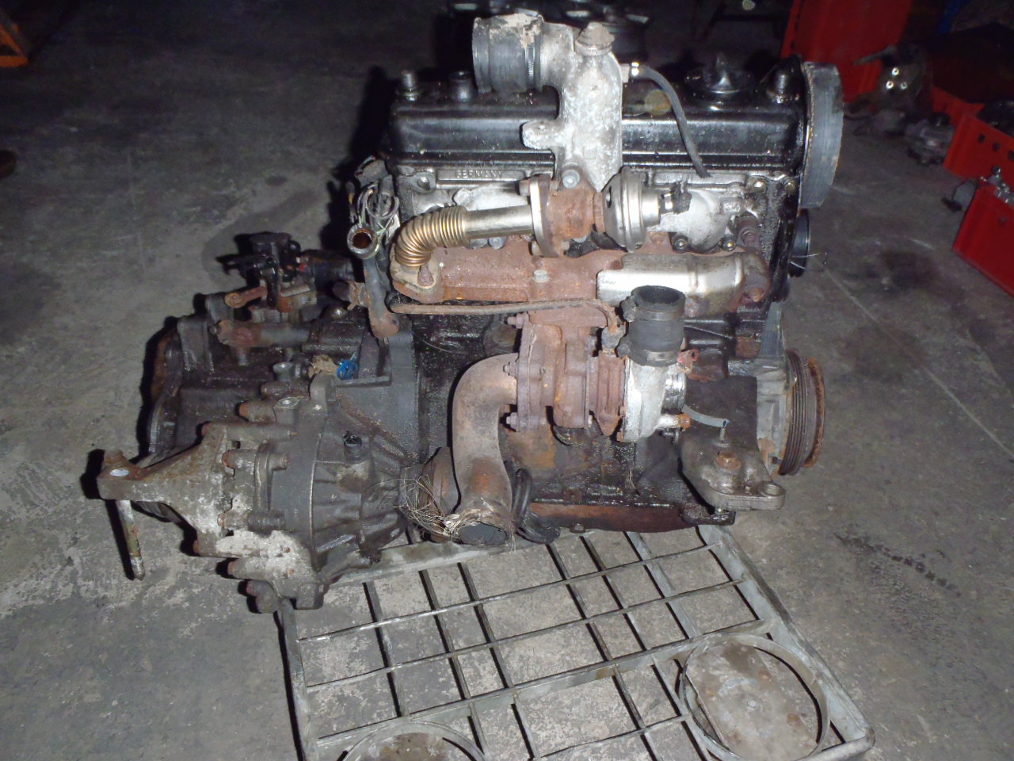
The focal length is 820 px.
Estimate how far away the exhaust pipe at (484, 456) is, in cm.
80.9
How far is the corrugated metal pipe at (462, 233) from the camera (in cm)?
72.7
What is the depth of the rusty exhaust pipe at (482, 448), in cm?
80.9
